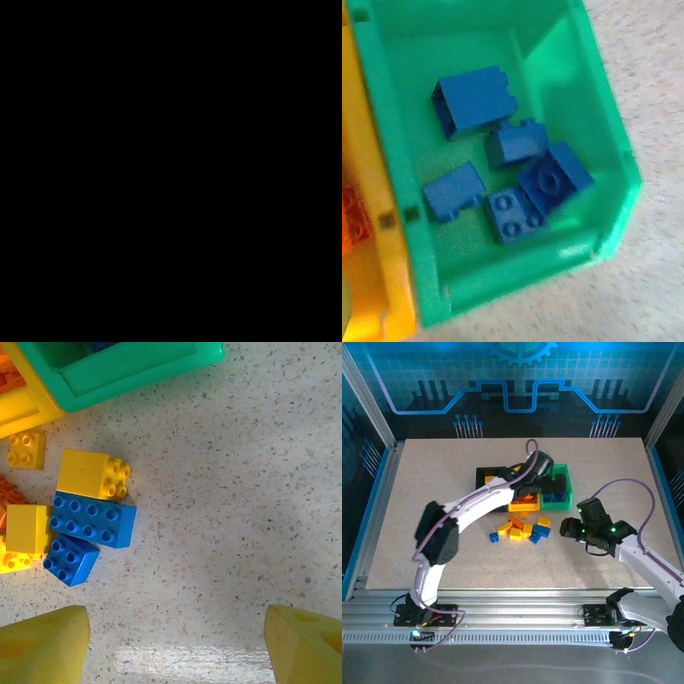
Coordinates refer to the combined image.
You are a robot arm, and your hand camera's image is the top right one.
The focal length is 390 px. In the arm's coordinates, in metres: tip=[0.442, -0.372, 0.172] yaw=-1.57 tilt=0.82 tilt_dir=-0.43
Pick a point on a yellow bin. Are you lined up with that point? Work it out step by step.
Yellow bin: at (367, 160)
Where the gripper would land if lowered vertically: (451, 271)
Gap right in the image ≈ -0.043 m
Gap up in the image ≈ 0.045 m
Image right, in the arm's axes = (cos(yaw), sin(yaw)) = (cos(-1.57), sin(-1.57)) = (0.001, -1.000)
Image up, in the arm's axes = (-sin(yaw), cos(yaw)) = (1.000, 0.001)
Move = gap right · image right + gap up · image up = -0.043 · (0.001, -1.000) + 0.045 · (1.000, 0.001) = (0.045, 0.043) m
New position = tip + move = (0.442, -0.372) + (0.045, 0.043) = (0.487, -0.329) m
Distance to move = √(0.045² + 0.043²) = 0.062 m
Lined up (within 0.02 m)? 0.062 ≥ 0.02, so no
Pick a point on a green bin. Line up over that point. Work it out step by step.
Green bin: at (614, 135)
Where the gripper would land if lowered vertically: (451, 271)
Gap right in the image ≈ 0.074 m
Gap up in the image ≈ 0.068 m
Image right, in the arm's axes = (cos(yaw), sin(yaw)) = (cos(-1.57), sin(-1.57)) = (0.001, -1.000)
Image up, in the arm's axes = (-sin(yaw), cos(yaw)) = (1.000, 0.001)
Move = gap right · image right + gap up · image up = 0.074 · (0.001, -1.000) + 0.068 · (1.000, 0.001) = (0.068, -0.074) m
New position = tip + move = (0.442, -0.372) + (0.068, -0.074) = (0.510, -0.446) m
Distance to move = √(0.068² + (-0.074)²) = 0.100 m
Lined up already (within 0.02 m)? 0.100 ≥ 0.02, so no
